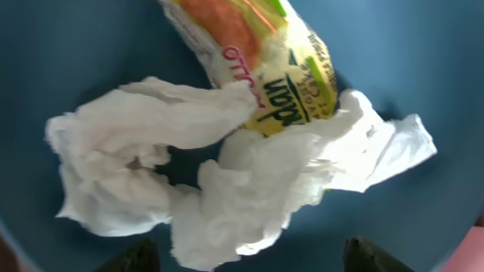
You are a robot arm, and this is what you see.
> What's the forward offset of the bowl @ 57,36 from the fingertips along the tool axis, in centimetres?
7.0
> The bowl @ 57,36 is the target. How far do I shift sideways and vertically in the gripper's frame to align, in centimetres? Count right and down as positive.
(-8.0, -5.0)
